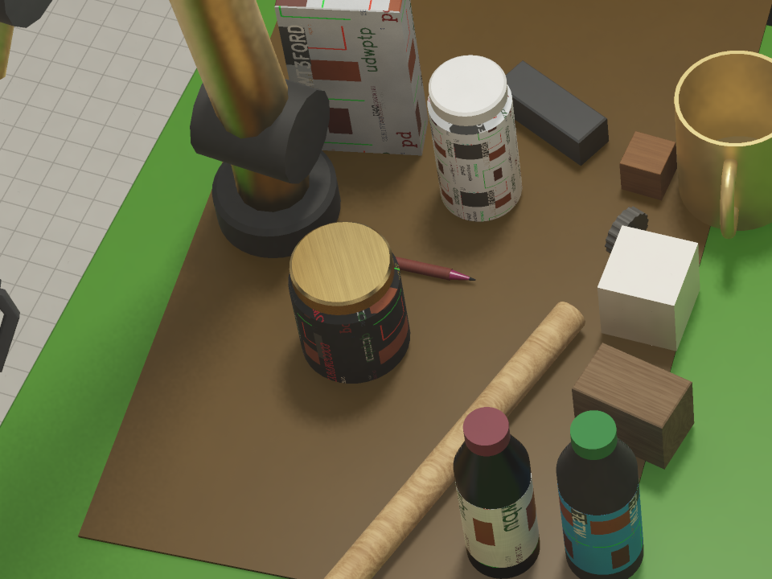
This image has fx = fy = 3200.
<question>What's the distance to the jar at column 474, row 138 from the camera position, in centimeters?</question>
<answer>228</answer>
<question>Is it more than 400 cm from the camera to the bottle at column 495, row 496? Reply YES or NO.</question>
<answer>NO</answer>
<question>What's the depth to the cube at column 648, row 166, in centimeters?</question>
<answer>234</answer>
<question>Give me the depth of the spot at column 254, row 124. I need it in centimeters.</question>
<answer>226</answer>
<question>Depth reading at the spot at column 199, row 274, in centimeters?</question>
<answer>237</answer>
<question>Need depth of the spot at column 281, row 330 from the camera. I need it in centimeters.</question>
<answer>233</answer>
<question>How far does the camera sit from the spot at column 680, row 30, in centimeters?</question>
<answer>245</answer>
